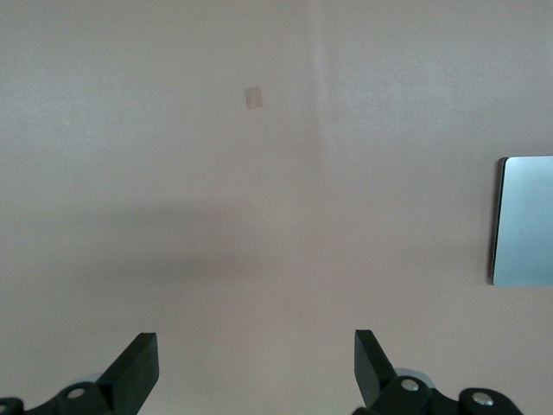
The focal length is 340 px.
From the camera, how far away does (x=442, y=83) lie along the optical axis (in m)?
0.49

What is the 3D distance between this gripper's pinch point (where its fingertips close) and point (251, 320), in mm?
432

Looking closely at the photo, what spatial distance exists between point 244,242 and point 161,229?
0.452 ft

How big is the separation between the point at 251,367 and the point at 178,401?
15.5 centimetres

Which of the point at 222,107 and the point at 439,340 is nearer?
the point at 222,107

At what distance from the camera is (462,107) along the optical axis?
19.71 inches

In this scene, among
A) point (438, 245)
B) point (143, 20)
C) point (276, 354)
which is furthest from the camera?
point (276, 354)

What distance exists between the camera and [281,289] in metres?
0.56

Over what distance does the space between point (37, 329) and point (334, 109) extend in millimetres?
636

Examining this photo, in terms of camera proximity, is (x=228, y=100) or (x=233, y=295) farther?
(x=233, y=295)

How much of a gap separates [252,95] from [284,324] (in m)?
0.38

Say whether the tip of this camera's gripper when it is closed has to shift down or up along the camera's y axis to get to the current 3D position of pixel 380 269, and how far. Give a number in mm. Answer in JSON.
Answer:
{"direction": "down", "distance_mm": 34}

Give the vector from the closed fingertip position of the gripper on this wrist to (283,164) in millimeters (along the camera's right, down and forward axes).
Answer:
(18, -135, 359)

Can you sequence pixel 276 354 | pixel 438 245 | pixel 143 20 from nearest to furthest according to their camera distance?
1. pixel 143 20
2. pixel 438 245
3. pixel 276 354

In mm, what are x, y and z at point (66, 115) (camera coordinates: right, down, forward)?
(-331, -149, 517)

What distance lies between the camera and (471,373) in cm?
58.6

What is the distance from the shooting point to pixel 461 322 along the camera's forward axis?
0.57m

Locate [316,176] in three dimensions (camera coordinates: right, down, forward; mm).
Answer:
(59, -54, 526)

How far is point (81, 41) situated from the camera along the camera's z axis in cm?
49.6

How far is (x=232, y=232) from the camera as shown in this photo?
54.6cm

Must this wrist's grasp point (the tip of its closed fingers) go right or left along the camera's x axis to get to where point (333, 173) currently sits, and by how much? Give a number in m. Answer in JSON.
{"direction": "right", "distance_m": 0.095}

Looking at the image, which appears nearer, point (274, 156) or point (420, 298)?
point (274, 156)

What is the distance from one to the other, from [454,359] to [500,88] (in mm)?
451

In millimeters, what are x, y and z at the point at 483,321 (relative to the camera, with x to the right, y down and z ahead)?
(348, 188, 566)

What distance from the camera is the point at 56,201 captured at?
0.54 meters

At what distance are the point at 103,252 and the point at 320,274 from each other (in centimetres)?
36.7

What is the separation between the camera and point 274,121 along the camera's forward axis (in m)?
0.51
